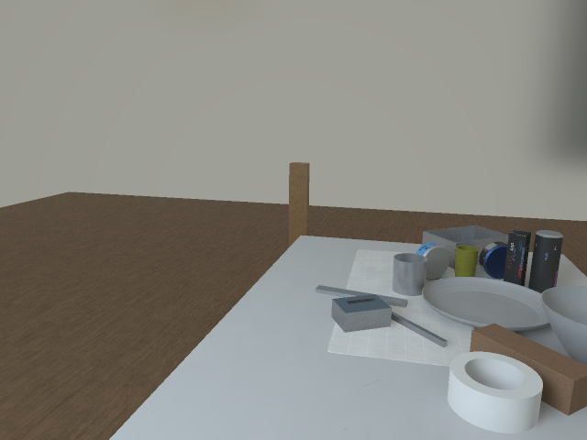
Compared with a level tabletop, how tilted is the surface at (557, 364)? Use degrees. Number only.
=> 0
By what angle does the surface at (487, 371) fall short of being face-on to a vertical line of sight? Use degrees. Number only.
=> 90
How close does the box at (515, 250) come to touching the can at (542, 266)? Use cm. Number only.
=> 0.9
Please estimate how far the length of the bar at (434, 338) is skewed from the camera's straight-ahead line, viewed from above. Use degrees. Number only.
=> 31
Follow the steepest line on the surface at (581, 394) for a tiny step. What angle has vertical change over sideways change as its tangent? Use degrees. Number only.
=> 90
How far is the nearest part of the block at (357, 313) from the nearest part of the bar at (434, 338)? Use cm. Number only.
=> 1.0
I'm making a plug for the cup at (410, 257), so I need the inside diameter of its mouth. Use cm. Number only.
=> 6.7
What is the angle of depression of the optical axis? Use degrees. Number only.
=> 13
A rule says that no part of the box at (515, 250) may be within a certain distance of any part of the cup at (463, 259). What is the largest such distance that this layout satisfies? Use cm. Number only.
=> 6.6
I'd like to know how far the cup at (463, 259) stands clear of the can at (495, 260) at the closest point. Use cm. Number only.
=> 1.4
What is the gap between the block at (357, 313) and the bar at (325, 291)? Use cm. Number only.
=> 4.4
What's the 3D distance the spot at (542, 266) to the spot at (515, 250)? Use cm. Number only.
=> 6.1
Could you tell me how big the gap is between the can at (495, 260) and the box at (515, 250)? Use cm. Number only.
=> 2.4
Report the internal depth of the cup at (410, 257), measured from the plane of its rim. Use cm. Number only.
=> 6.9
